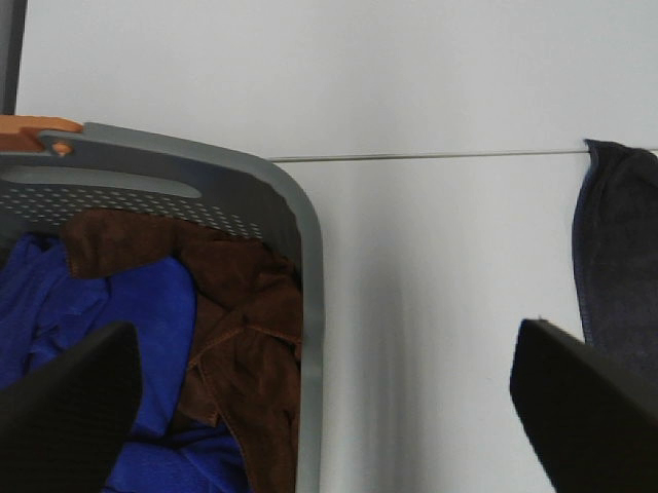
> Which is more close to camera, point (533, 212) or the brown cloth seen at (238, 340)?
brown cloth seen at (238, 340)
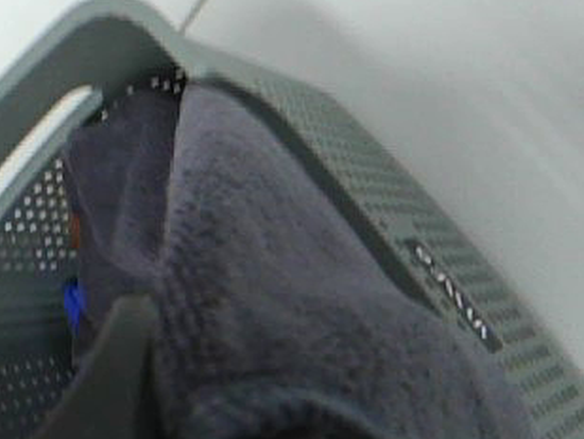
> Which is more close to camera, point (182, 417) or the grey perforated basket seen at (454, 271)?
point (182, 417)
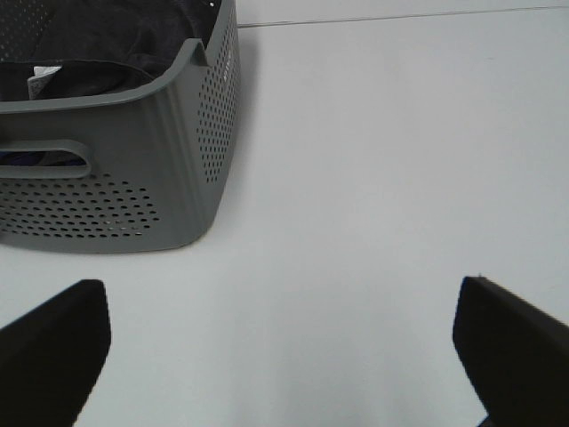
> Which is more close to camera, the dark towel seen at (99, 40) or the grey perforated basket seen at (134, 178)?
grey perforated basket
